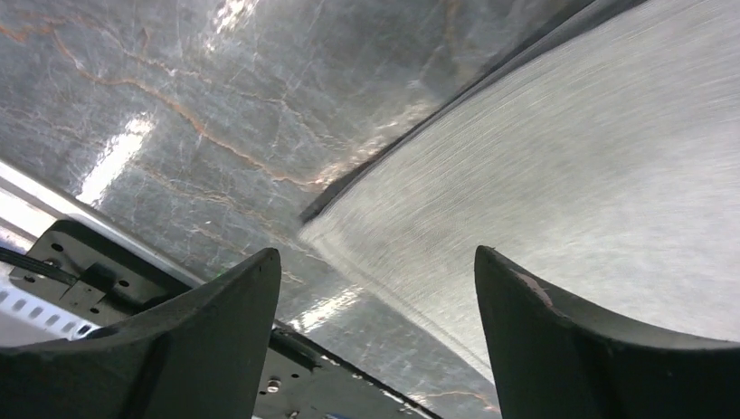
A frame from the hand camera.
The distance from the camera to the napkin located at (570, 170) is 20.1 cm.
The scene depth at the point at (623, 65) is 16.8 cm.
Measured from the camera, the closer of the point at (138, 13) and the point at (385, 280) is the point at (138, 13).
The range from the camera to the point at (219, 27) is 16.3 cm.
As the crow flies, the point at (548, 25) to the point at (219, 27) is 13.7 cm.
